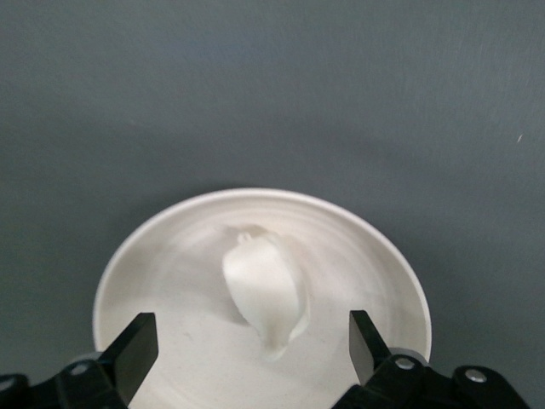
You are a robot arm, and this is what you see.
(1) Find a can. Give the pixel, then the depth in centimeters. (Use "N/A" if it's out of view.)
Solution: N/A
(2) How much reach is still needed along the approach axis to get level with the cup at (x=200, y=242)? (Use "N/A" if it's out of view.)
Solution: N/A
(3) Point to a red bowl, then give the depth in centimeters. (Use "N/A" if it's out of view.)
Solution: N/A
